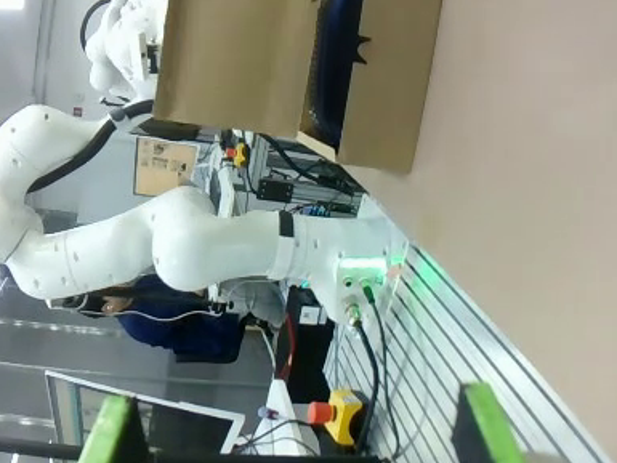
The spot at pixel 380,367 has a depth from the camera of 93.8 cm.
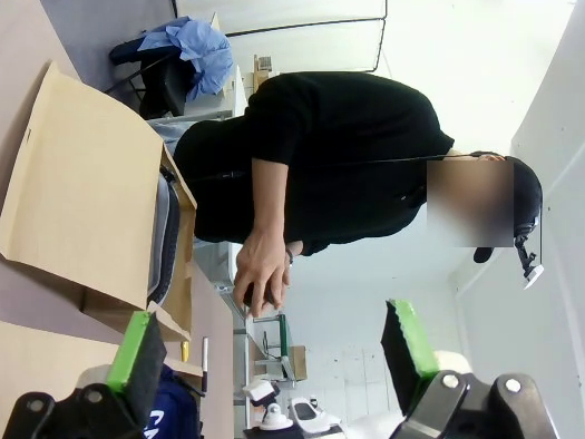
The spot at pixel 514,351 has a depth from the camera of 297.1 cm.
